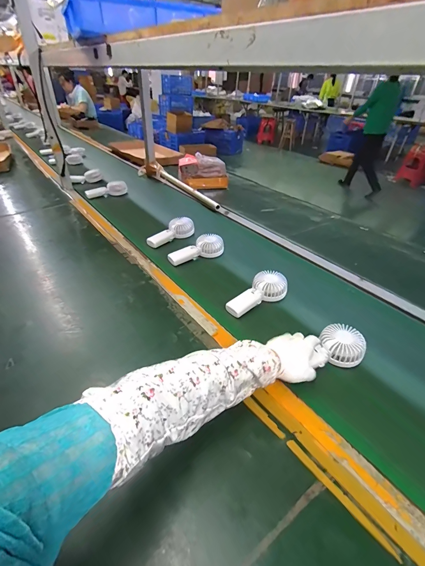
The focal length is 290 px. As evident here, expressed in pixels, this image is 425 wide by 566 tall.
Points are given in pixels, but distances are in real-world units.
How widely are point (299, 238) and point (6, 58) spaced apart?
1.957m

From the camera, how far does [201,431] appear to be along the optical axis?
1.480ft

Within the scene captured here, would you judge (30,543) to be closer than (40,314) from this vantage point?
Yes

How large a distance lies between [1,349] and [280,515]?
56.7cm

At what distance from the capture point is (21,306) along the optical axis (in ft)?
2.217

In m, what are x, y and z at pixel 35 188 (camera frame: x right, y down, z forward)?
(-0.812, -0.434, 1.314)

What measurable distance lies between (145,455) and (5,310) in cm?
56.7

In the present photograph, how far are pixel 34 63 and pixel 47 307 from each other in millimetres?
1040

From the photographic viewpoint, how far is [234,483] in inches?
15.68

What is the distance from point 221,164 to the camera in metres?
1.402

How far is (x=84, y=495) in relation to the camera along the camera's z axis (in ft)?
0.769

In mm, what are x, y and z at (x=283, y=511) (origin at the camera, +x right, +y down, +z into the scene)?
(92, 296, 371)

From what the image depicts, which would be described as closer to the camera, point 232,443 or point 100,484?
point 100,484

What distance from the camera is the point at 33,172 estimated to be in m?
1.485

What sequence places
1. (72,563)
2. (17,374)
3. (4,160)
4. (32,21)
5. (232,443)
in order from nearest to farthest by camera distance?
(72,563), (232,443), (17,374), (32,21), (4,160)

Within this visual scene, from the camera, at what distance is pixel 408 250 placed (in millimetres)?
957

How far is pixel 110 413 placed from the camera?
0.273 meters

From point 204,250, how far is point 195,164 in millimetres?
698

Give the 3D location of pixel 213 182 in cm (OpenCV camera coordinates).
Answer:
(0.3, -48.9, 139.0)

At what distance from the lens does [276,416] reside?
0.473m

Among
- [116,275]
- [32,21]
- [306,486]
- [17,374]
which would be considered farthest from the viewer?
[32,21]

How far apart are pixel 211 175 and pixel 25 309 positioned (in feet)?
3.341

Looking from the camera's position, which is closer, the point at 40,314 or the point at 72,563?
the point at 72,563
